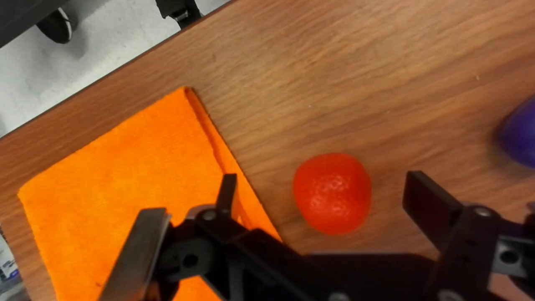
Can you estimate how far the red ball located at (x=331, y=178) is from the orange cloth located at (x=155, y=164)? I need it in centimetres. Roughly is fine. 12 centimetres
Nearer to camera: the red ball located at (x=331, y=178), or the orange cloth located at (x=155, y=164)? The red ball sits closer.
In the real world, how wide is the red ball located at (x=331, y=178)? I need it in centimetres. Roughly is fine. 4 centimetres
